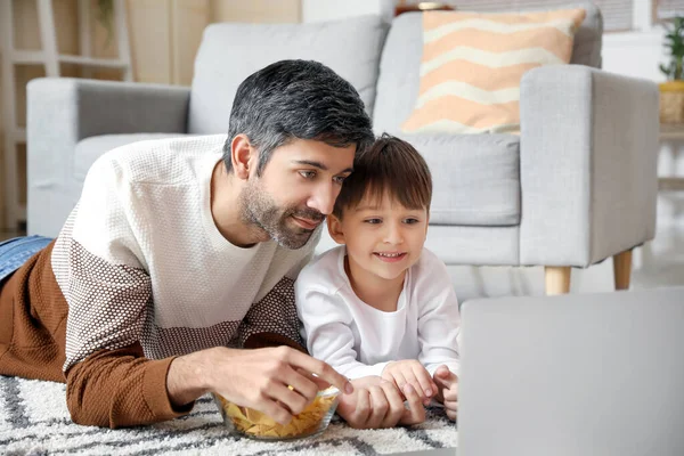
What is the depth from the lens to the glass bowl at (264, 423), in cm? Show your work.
Edges: (220, 413), (337, 405)
Real span across the view ≈ 15.2 cm
Span in pixels = √((337 - 220)² + (413 - 405)²) = 117 px
Focal length ≈ 850 px
Depth = focal length · real span / span in pixels = 850 · 15.2 / 117 = 110.4 cm
